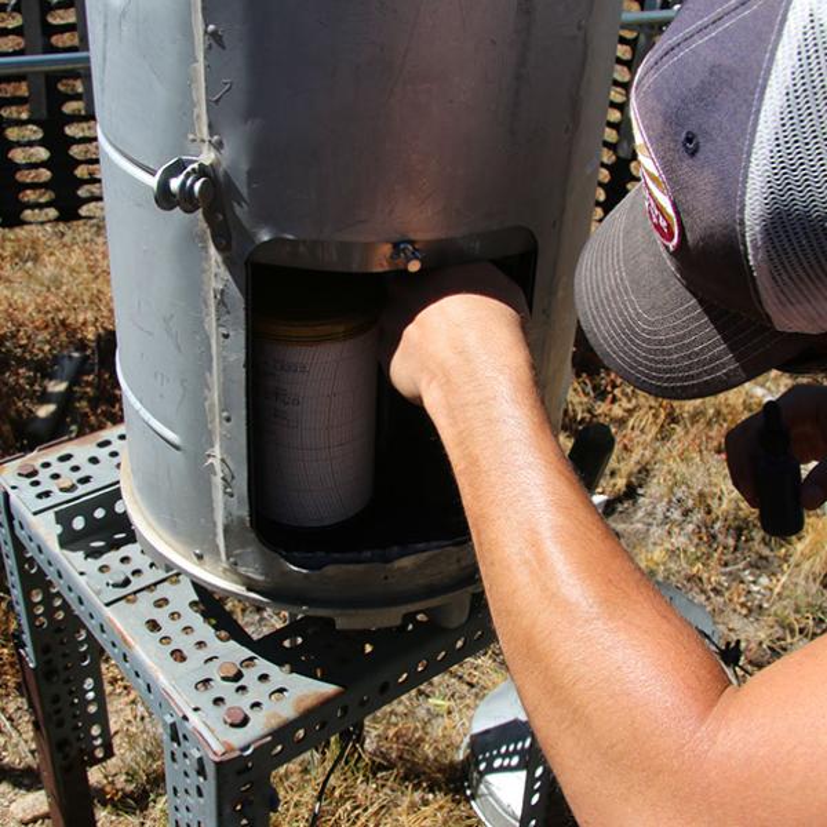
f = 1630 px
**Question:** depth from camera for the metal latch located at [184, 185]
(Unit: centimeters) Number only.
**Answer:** 99

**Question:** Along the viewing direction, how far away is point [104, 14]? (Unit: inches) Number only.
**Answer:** 41

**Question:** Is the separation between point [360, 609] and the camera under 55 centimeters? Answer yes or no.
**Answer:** No.

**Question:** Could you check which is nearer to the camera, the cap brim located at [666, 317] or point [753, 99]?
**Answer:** point [753, 99]

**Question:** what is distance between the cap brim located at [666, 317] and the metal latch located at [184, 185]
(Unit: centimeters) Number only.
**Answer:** 31

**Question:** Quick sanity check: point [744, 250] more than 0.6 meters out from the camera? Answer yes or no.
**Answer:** Yes.

